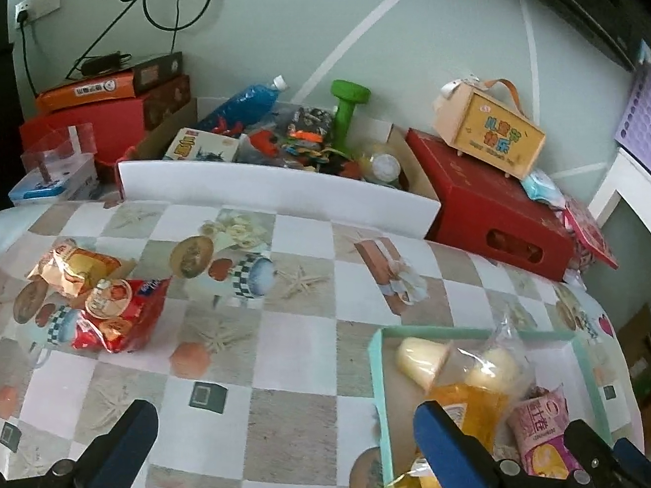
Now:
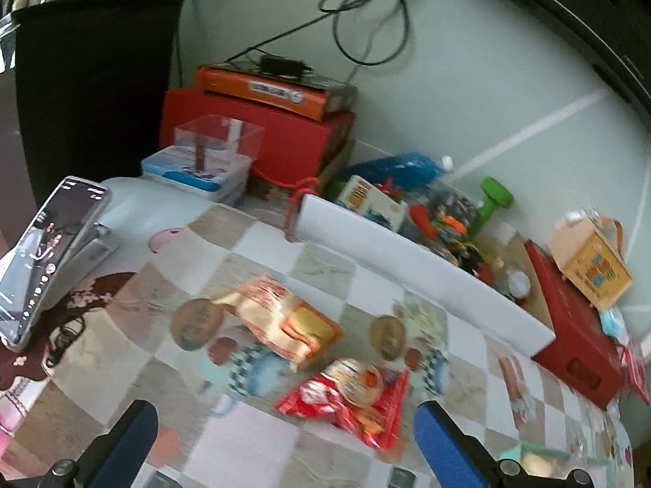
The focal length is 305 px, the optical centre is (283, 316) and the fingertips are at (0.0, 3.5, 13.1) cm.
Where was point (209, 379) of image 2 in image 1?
[35, 340]
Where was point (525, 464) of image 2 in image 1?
[401, 353]
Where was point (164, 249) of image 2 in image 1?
[11, 254]
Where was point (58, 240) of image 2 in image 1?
out of view
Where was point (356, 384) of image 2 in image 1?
[100, 299]
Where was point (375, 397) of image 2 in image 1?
[123, 307]
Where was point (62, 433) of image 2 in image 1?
out of view
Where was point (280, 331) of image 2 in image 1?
[66, 281]
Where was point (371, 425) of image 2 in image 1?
[111, 333]
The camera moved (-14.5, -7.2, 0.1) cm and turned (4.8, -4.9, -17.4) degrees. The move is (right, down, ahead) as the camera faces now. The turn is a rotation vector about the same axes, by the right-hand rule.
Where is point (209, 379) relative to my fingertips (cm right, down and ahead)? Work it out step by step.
Same point in image 1: (35, 340)
Lens distortion: too large to triangulate
Depth ≈ 21.7 cm
Right of the camera ≈ -5.5 cm
Down from the camera ≈ 4.7 cm
Offset = (right, down, depth) − fingertips = (-5.5, 4.7, 21.7) − (0.0, 3.5, 13.1) = (-5.5, 1.2, 8.6) cm
Would the fingertips close on that exact spot? no
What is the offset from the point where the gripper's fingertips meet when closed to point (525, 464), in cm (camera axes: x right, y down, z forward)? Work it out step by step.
Same point in image 1: (401, 353)
Lens distortion: too large to triangulate
Depth ≈ 19.8 cm
Right of the camera ≈ 23.3 cm
Down from the camera ≈ 14.3 cm
Offset = (right, down, depth) − fingertips = (23.3, 14.3, 19.8) − (0.0, 3.5, 13.1) = (23.3, 10.8, 6.7) cm
Would the fingertips close on that exact spot? no
